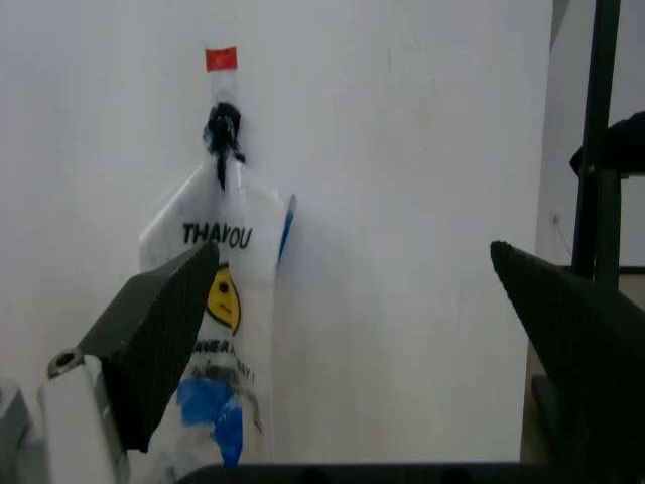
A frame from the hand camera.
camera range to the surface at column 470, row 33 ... 50.8 cm
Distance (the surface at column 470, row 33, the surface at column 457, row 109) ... 8.8 cm
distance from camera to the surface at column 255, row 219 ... 46.8 cm
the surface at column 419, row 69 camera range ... 51.4 cm
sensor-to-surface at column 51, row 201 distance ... 54.9 cm
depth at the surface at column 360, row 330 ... 55.9 cm
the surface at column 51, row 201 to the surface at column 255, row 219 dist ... 37.3 cm
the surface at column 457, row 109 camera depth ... 52.0 cm
